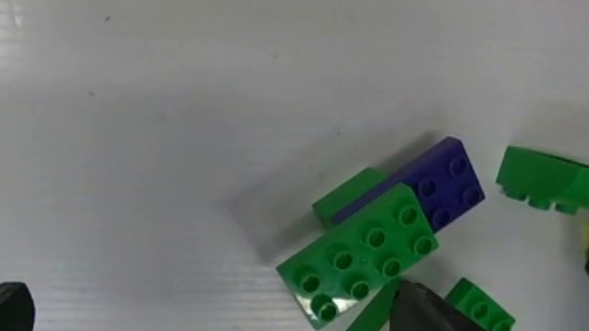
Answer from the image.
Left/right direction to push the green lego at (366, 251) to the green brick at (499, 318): right.
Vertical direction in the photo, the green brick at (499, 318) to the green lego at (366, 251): up.
